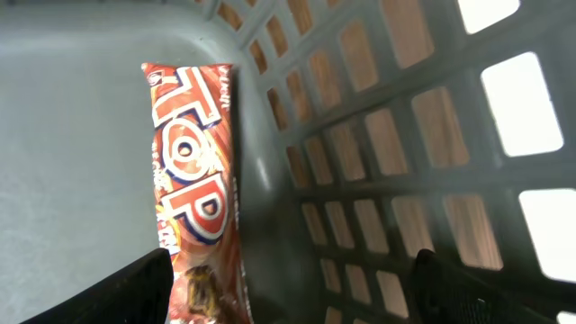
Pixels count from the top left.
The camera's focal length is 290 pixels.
To center on the crinkly packet near x=191, y=89, the arm must translate left.
The up/down move of the end effector in its own frame that lines it up with the crinkly packet near x=191, y=89 is 39 mm up.
In the pointing direction, the distance still to close between the jaws and the crinkly packet near x=191, y=89 is 83 mm.
